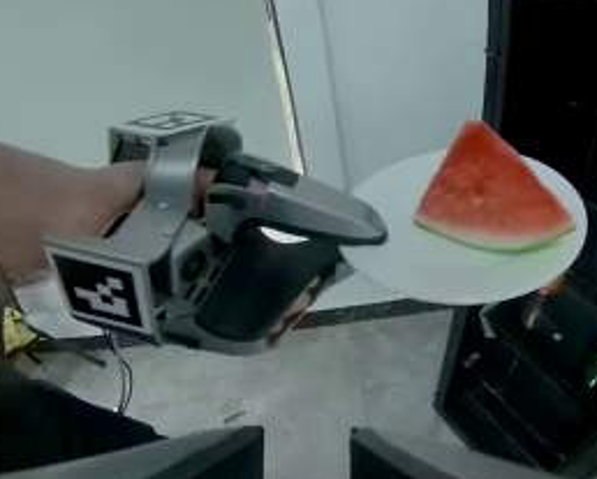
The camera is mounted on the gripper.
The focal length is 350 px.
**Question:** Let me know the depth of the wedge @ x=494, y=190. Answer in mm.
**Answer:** 168 mm

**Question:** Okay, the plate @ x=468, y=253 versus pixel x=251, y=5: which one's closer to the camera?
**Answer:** The plate @ x=468, y=253

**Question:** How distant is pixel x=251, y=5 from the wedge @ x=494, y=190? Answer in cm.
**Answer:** 93.5 cm

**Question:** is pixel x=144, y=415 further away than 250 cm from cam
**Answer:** No

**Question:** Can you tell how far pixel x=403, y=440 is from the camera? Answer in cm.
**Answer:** 8.9 cm

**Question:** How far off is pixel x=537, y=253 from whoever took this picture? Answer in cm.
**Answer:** 15.9 cm

